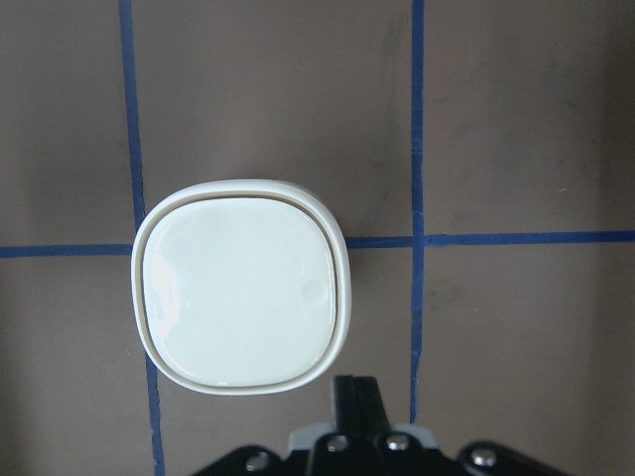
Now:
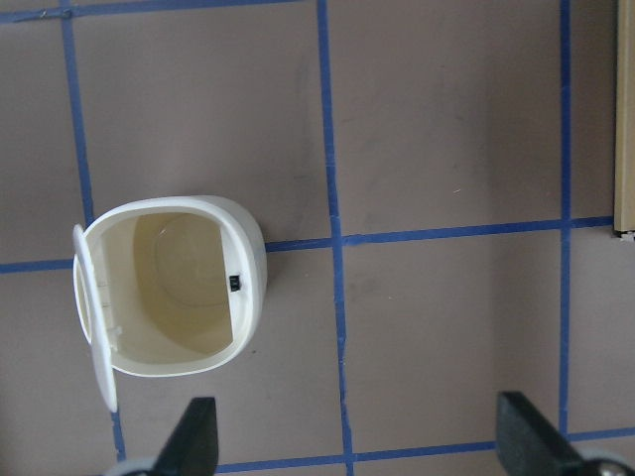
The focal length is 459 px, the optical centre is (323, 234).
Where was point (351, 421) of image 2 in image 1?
hidden
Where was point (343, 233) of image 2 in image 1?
[427, 232]
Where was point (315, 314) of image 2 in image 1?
[386, 323]
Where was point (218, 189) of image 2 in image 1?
[287, 174]
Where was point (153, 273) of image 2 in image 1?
hidden
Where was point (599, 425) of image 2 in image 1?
out of view
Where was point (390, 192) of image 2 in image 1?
[484, 188]
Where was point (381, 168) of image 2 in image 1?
[476, 158]
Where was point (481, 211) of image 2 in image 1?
[589, 215]
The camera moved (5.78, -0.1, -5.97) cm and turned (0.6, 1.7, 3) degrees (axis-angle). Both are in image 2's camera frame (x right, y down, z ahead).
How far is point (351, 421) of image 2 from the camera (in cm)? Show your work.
In image 1: hidden, so can't triangulate
Estimated depth ≈ 49.5 cm
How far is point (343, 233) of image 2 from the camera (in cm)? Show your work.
In image 1: (427, 232)
Lens distortion: small
With the camera's turn undone = (427, 232) rotated by (-0.6, -1.7, -3) degrees = (413, 232)
Shift in x = 413 - 343 = 70 px
Pixels from centre = 413 - 323 = 90 px
Depth = (focal length · move right - pixels from centre · move ahead) / shift = (459 · 5.78 - 90 · (-5.97)) / 70 = (2653.02 - (-537.3)) / 70 = 3190.32 / 70 = 45.6 cm
